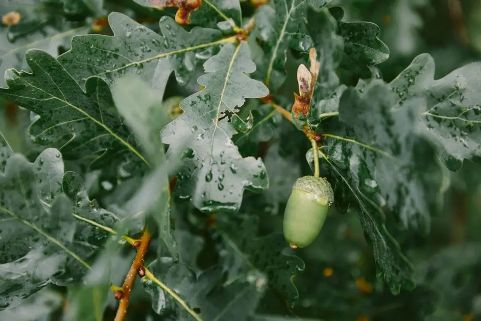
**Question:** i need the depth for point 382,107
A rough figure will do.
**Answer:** Around 24 centimetres.

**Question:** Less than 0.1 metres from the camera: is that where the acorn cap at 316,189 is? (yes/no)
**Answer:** No.

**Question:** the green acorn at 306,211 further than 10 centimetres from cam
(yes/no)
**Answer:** Yes.

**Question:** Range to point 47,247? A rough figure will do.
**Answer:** Around 25 centimetres.

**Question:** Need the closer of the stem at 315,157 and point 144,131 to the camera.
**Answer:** Point 144,131.

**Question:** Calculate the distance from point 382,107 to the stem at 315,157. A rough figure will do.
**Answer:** Around 3 centimetres.

